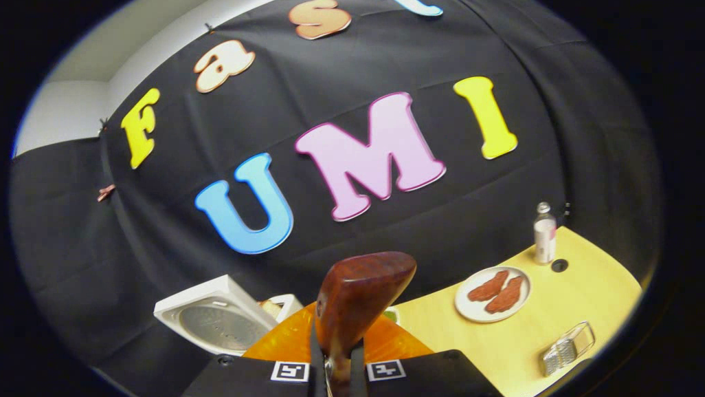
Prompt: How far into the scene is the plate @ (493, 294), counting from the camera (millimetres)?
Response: 432 mm

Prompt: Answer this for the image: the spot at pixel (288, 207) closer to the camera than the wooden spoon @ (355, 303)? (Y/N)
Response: N

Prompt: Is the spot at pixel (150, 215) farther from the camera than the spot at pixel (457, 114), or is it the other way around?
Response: The spot at pixel (150, 215)

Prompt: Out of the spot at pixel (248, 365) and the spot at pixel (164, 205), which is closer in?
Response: The spot at pixel (248, 365)

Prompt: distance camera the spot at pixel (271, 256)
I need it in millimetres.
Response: 672 mm

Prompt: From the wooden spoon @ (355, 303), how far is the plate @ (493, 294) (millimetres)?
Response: 565 mm

